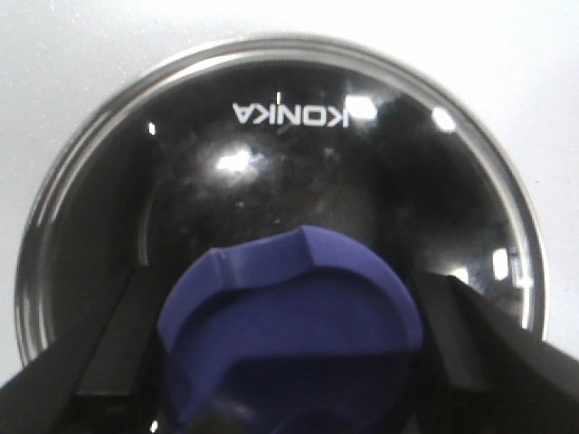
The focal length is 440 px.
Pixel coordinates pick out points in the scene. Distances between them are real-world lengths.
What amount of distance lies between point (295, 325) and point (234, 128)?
8.5 centimetres

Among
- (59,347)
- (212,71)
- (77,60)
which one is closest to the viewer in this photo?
(59,347)

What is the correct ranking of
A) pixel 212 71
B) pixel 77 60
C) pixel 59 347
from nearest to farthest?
pixel 59 347 < pixel 212 71 < pixel 77 60

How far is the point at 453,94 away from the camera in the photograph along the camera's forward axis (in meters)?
0.237

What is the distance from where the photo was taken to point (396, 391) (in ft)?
0.282

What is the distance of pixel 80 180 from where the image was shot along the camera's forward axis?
14.7 cm

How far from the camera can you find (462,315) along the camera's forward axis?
9.3 centimetres

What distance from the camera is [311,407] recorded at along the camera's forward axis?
0.085 m

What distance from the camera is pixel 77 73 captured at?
0.758ft

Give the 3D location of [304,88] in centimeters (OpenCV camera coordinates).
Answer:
(0.5, -3.6, 14.7)

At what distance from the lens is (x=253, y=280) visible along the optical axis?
0.278 feet

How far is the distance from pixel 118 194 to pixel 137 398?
93mm

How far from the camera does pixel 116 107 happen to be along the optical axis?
14.5 cm

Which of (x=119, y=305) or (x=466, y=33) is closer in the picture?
(x=119, y=305)

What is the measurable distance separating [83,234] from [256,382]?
0.313ft

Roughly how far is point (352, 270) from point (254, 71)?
8.5 cm

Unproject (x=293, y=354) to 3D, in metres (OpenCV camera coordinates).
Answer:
(0.001, 0.030, 0.084)

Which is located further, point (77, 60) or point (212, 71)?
point (77, 60)

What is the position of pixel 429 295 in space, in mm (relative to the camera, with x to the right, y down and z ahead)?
(31, 22, 99)

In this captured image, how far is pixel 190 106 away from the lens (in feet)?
0.481

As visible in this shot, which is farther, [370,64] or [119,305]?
[370,64]

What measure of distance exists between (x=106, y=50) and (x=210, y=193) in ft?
0.416

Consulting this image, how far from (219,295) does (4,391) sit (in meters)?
0.035
